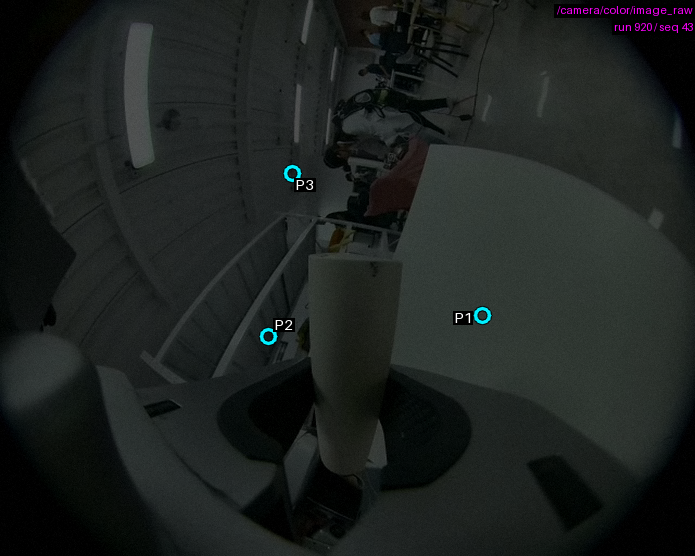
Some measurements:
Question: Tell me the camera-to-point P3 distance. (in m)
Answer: Around 3.58 metres.

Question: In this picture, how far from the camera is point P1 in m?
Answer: Approximately 0.14 metres.

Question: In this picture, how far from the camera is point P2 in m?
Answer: The camera is 1.12 metres from point P2.

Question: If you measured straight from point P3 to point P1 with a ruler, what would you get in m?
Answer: Straight line: 4.60 metres.

